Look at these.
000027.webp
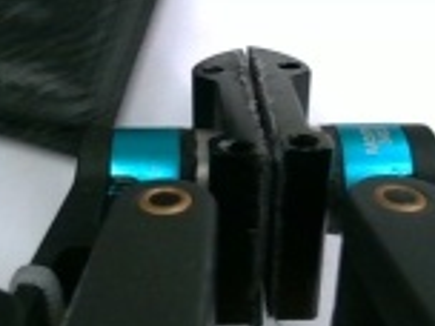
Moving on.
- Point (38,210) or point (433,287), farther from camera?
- Point (38,210)
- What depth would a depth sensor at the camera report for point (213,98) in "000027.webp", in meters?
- 0.100m
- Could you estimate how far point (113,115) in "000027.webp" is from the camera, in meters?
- 0.120m
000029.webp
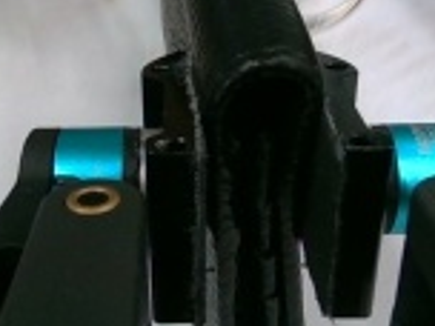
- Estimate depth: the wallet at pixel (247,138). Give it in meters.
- 0.093m
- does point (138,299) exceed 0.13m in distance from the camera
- Nope
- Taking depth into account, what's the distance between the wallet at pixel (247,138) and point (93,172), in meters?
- 0.023m
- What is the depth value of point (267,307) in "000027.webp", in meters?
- 0.096m
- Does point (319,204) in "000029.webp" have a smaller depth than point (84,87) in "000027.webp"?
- Yep
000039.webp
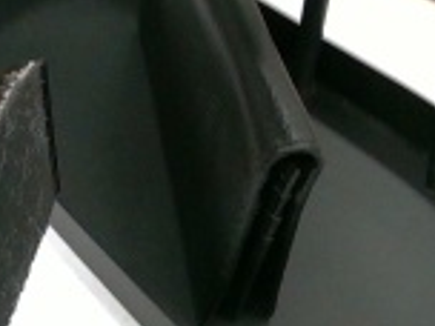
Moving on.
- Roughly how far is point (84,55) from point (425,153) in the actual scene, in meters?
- 0.181m
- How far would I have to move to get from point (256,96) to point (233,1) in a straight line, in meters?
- 0.046m
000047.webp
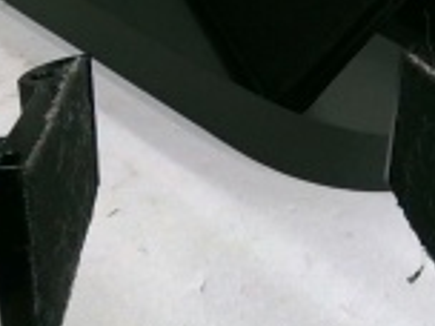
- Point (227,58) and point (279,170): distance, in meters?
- 0.078m
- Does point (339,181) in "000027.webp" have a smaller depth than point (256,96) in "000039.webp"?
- Yep
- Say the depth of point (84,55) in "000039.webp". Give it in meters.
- 0.334m
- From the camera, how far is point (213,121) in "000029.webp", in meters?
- 0.091m
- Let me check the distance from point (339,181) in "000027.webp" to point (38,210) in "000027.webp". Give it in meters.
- 0.055m
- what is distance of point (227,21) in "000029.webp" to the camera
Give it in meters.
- 0.098m
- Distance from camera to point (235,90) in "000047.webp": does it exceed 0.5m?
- Nope
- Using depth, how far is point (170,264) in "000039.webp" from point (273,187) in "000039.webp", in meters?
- 0.081m
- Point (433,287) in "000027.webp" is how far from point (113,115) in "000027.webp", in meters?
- 0.075m
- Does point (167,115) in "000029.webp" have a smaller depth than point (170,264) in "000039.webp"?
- Yep
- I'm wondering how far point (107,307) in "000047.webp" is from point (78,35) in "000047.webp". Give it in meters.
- 0.140m
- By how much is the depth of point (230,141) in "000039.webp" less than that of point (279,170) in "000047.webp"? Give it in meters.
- 0.049m
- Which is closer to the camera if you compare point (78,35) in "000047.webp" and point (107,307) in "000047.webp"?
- Point (107,307) in "000047.webp"
